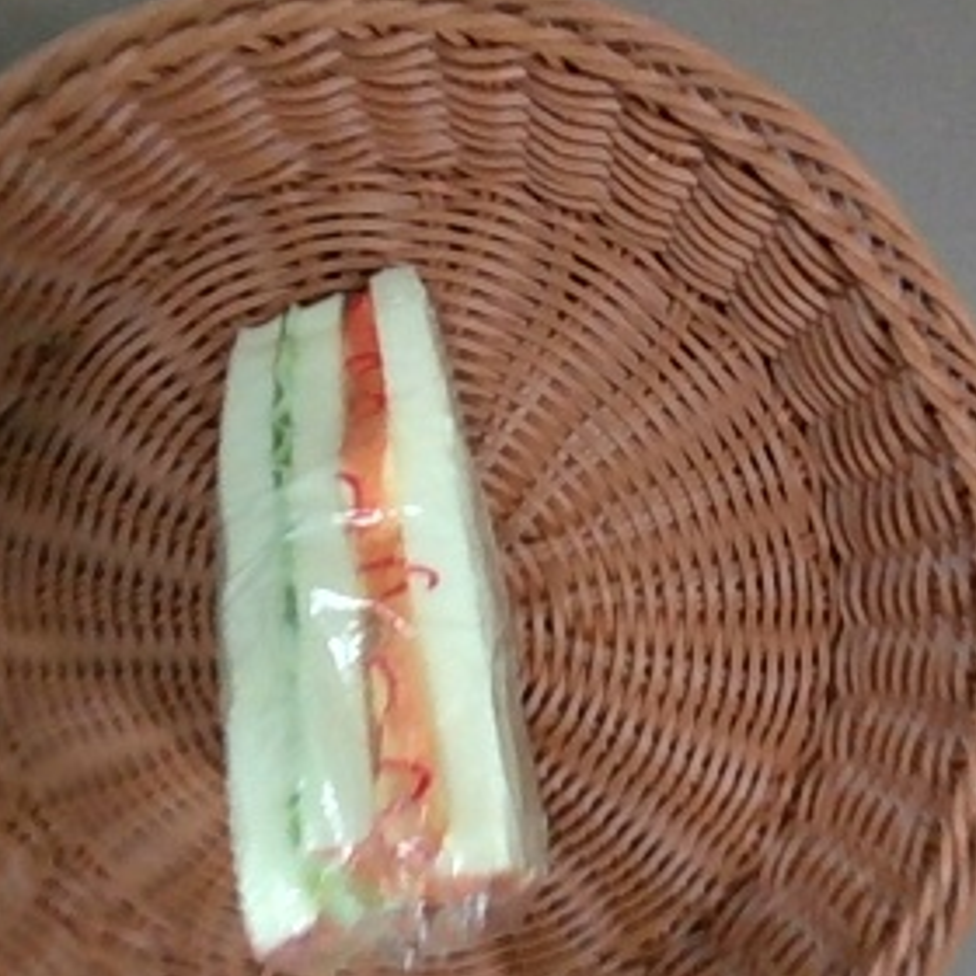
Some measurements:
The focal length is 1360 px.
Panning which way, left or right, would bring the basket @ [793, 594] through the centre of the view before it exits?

Right

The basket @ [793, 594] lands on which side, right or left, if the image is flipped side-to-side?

Left

